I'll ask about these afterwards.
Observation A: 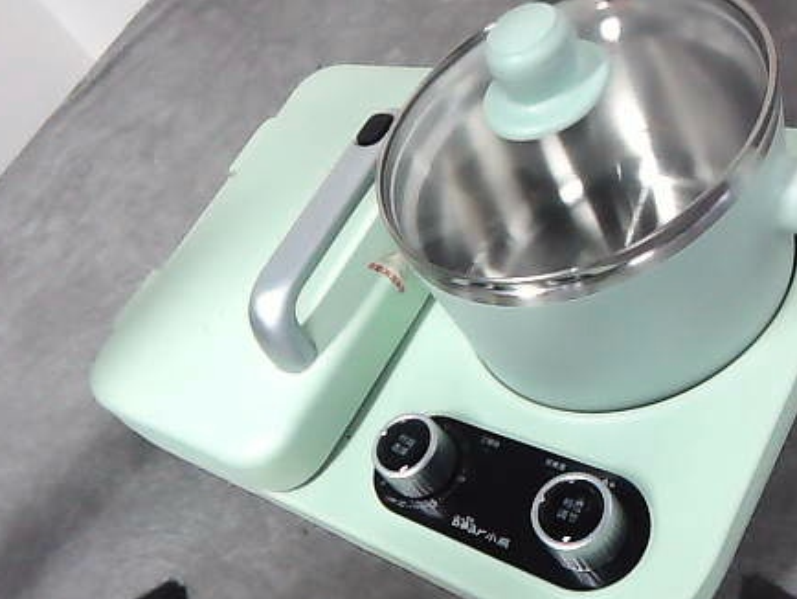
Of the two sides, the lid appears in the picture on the right.
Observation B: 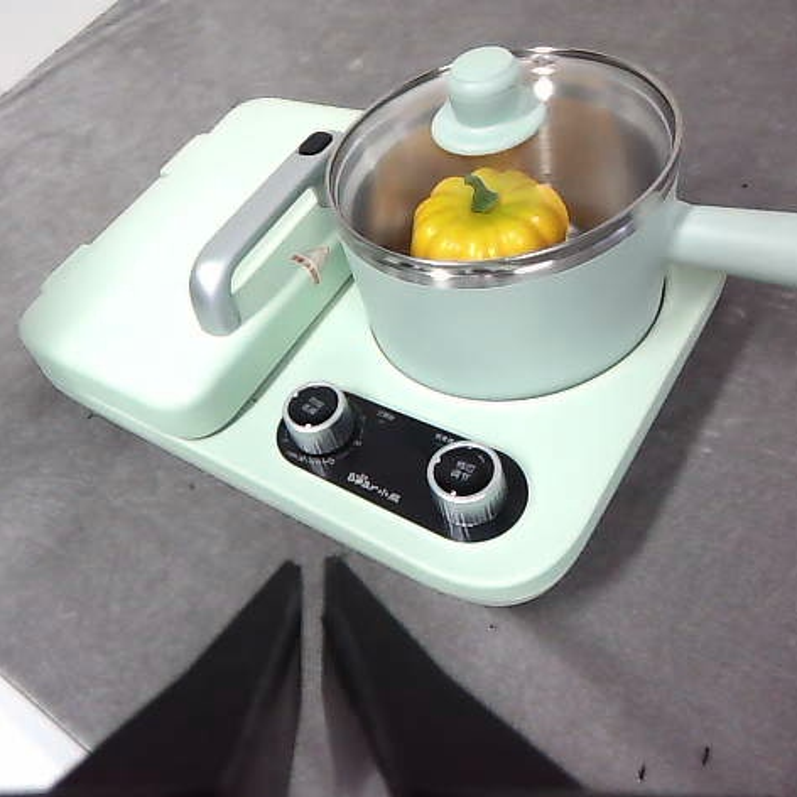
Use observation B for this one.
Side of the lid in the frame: right.
